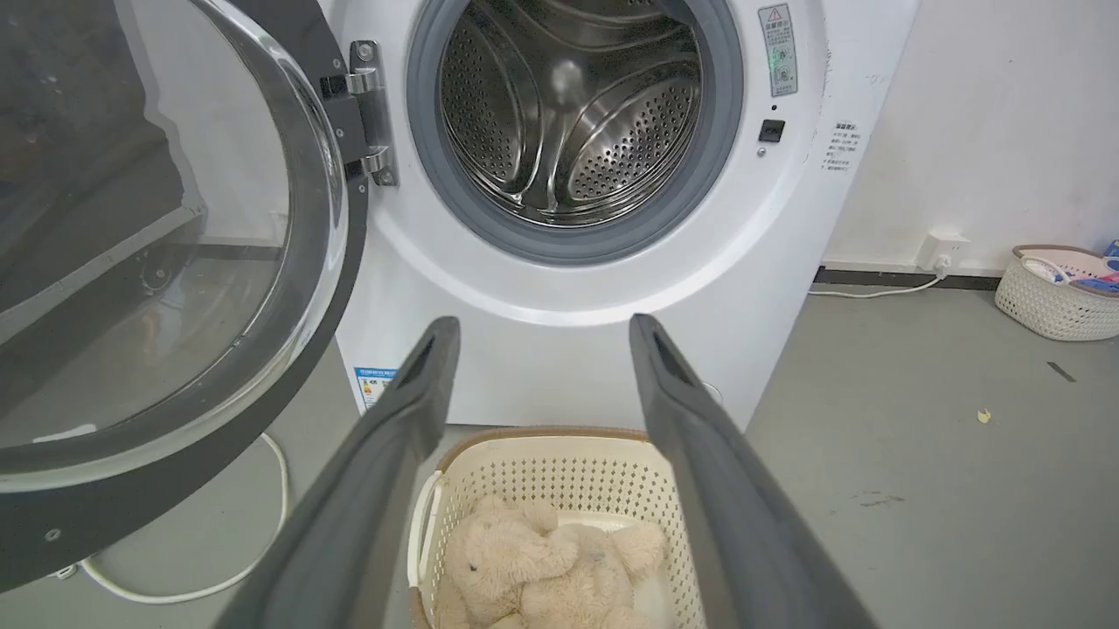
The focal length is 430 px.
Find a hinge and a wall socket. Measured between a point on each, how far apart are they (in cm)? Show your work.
Hinge: pixel (367, 68), depth ≈ 41.1 cm
Wall socket: pixel (946, 243), depth ≈ 101.7 cm
Gap across the image ≈ 115.8 cm
Depth gap = 101.7 - 41.1 = 60.6 cm
Distance = √(gap across the image² + depth gap²) = √(115.8² + 60.6²) = 130.7 cm
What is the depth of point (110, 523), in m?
0.274
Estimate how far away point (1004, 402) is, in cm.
77.6
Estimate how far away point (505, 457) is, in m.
0.526
